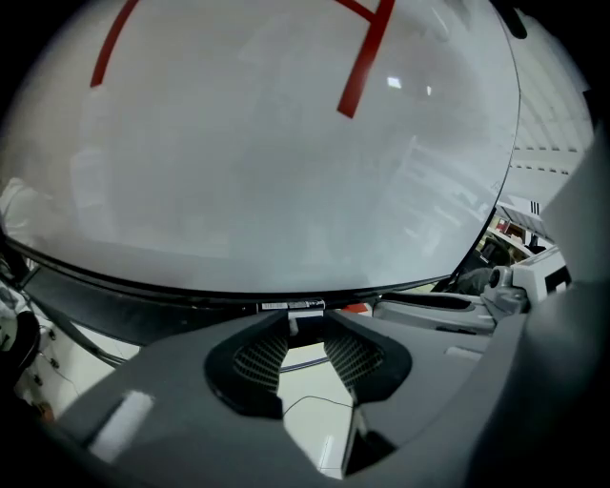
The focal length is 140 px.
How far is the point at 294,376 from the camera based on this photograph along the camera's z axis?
15.46 inches

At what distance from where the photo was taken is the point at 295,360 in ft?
1.400
